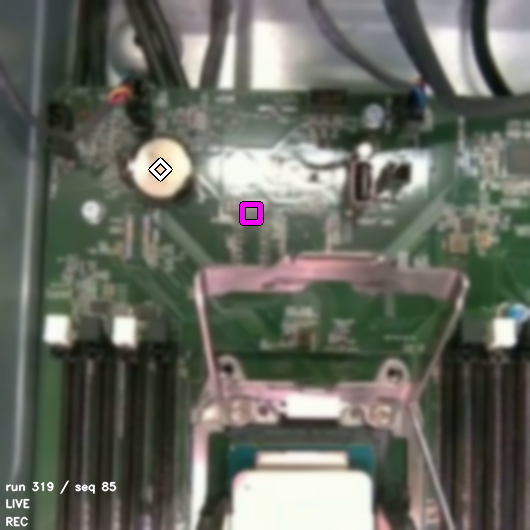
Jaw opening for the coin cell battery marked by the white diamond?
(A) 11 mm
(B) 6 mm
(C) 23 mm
C
